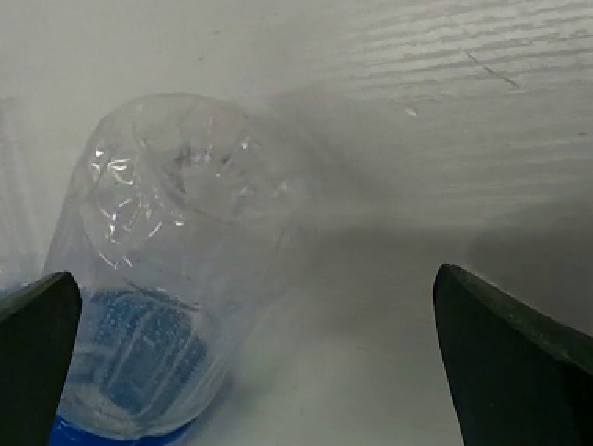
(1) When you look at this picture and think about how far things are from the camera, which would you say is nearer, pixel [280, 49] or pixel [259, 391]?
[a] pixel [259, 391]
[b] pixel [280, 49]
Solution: b
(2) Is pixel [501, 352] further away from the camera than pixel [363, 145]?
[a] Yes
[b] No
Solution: b
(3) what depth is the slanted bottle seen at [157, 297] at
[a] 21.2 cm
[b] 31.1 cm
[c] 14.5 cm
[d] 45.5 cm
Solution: a
